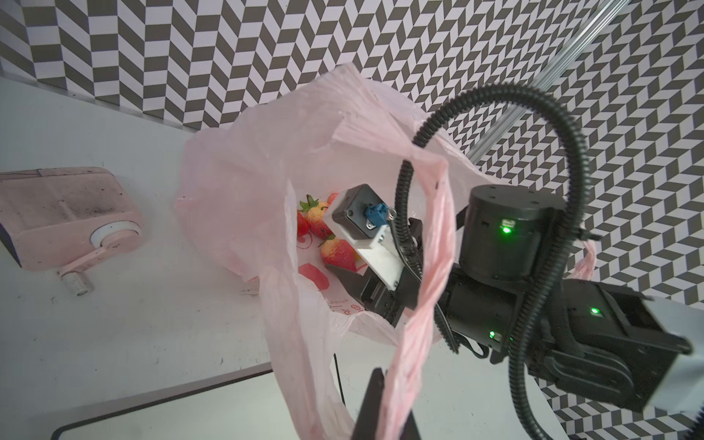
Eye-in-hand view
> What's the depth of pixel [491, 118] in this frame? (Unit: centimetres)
Roughly 70.2 centimetres.
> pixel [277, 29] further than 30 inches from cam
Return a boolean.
False
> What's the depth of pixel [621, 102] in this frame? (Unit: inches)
Roughly 21.7 inches from the viewpoint.
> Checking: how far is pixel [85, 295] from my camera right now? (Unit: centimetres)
Maybe 22.6 centimetres.
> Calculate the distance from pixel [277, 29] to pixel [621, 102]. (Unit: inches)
Approximately 28.4 inches.
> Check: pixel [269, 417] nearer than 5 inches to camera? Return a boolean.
False
